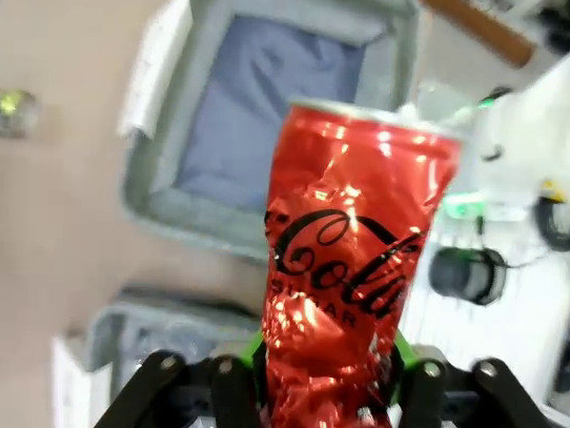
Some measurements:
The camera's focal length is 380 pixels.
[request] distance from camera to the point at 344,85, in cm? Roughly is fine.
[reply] 41 centimetres
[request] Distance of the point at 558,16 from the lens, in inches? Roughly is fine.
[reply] 50 inches
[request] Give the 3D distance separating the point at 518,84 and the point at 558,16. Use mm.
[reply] 459 millimetres
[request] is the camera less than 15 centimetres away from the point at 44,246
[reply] no
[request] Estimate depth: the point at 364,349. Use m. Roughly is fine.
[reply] 0.10 metres
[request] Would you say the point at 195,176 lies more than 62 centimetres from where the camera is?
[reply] no
